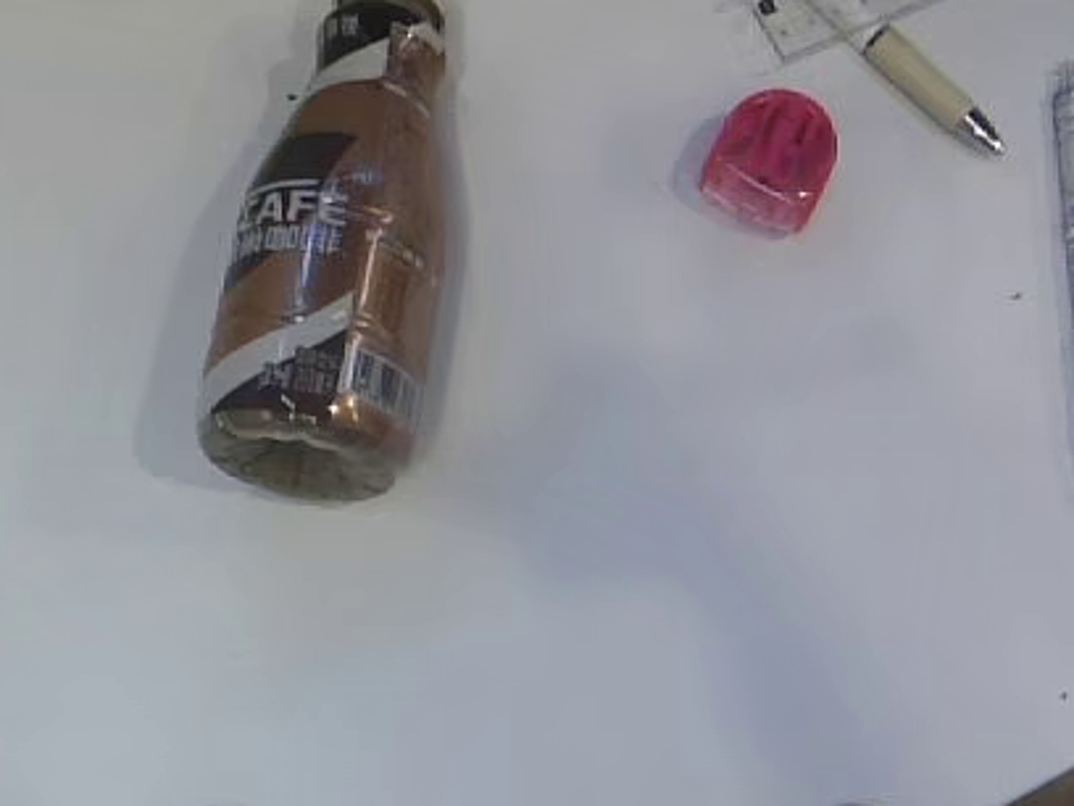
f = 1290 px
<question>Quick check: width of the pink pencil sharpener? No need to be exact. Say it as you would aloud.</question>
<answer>Thirty-five millimetres</answer>
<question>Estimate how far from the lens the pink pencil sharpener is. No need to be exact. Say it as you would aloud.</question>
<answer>Three hundred ninety-five millimetres</answer>
